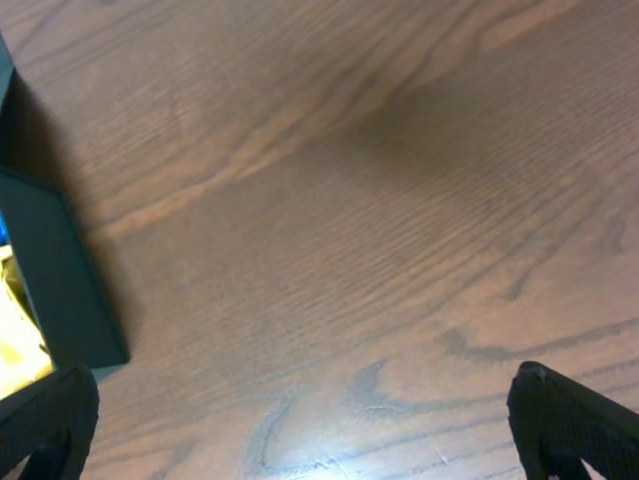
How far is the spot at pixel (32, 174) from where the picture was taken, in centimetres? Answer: 40.9 cm, roughly.
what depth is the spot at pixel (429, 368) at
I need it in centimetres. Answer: About 31.1 cm from the camera.
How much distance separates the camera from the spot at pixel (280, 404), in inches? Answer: That's 12.8 in.
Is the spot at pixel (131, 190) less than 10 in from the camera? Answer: no
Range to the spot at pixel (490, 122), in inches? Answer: About 13.2 in from the camera.
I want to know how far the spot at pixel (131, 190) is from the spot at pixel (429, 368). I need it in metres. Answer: Looks like 0.294 m.
